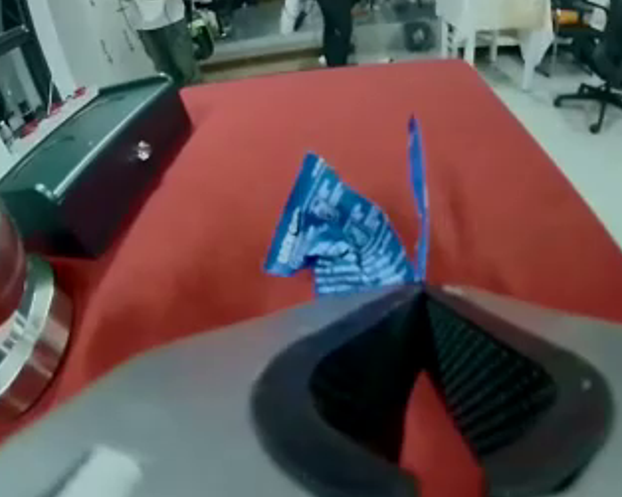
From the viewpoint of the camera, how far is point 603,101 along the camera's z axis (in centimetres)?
108.0

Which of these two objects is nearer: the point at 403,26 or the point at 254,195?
the point at 254,195

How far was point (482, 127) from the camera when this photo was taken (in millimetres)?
269

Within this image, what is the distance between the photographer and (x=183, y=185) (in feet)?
1.081

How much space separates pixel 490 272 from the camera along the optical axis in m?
0.180

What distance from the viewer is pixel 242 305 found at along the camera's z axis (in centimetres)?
22.2

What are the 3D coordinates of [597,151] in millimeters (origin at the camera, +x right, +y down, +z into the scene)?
(1500, -409, 1056)

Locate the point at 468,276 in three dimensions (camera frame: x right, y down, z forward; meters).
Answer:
(0.100, 0.024, 0.184)

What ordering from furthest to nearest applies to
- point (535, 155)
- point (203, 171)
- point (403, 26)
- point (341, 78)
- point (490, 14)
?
point (403, 26), point (490, 14), point (341, 78), point (203, 171), point (535, 155)

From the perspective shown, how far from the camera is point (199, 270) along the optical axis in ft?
0.823

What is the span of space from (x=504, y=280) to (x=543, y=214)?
72 millimetres

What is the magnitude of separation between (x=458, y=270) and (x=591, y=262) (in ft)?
0.317

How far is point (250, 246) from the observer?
0.253m

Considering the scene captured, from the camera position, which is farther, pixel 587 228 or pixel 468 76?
pixel 468 76

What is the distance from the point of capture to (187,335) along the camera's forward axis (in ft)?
0.716

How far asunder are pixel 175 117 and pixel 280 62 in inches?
101.53

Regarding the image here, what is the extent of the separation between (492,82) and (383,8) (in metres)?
2.194

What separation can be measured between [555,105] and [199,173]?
7.051 ft

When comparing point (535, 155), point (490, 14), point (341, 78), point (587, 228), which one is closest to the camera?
point (587, 228)

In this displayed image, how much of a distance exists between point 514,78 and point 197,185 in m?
2.464

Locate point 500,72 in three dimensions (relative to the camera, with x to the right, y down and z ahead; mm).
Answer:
(1482, -1370, 1768)

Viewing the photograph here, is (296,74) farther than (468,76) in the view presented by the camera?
Yes

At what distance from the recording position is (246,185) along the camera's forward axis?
30.3cm
